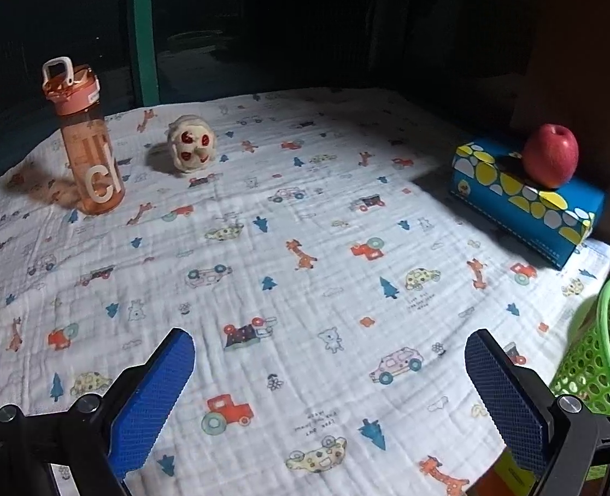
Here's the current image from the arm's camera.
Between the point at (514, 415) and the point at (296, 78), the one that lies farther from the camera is the point at (296, 78).
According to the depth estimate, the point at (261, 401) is twenty-six centimetres from the camera.
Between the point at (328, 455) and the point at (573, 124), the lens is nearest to the point at (328, 455).
